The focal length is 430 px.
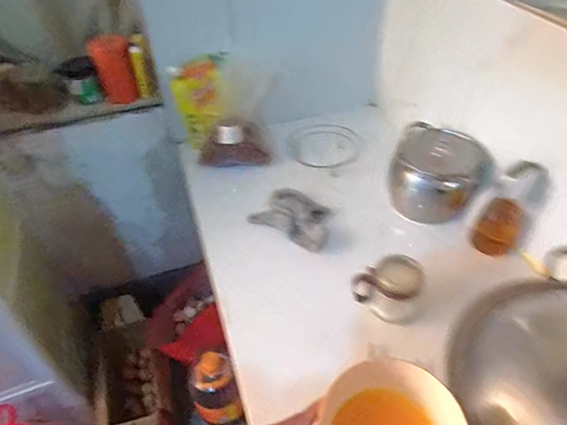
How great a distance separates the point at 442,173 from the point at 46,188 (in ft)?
3.005

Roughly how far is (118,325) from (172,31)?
82.1 centimetres

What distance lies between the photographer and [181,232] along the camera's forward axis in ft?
4.287

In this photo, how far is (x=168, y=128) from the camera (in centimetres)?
108.0

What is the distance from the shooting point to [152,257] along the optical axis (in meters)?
1.318

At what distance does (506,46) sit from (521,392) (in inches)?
23.91

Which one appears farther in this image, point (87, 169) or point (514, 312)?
point (87, 169)

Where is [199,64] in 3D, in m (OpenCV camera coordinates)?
(-0.199, -0.353, 1.026)

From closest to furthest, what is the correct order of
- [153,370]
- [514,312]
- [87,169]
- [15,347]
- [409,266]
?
[514,312]
[409,266]
[15,347]
[87,169]
[153,370]

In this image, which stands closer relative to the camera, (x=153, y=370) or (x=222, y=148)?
(x=222, y=148)

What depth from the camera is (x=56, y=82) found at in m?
1.003

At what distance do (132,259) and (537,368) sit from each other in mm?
1100

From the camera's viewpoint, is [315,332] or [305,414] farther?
[315,332]

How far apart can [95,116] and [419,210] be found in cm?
74.3

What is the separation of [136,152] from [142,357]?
0.620 m

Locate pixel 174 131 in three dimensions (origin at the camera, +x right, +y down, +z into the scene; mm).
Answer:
(-276, -205, 1091)

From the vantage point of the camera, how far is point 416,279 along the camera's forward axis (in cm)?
68.5

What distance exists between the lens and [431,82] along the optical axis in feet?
3.129

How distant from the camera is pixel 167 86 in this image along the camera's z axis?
1029mm

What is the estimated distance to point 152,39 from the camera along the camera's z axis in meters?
0.942

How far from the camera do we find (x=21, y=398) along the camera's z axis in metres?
0.966

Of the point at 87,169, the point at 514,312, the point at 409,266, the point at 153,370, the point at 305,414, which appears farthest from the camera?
the point at 153,370

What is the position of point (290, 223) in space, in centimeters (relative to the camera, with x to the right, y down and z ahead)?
(1.4, 2.3, 88.7)
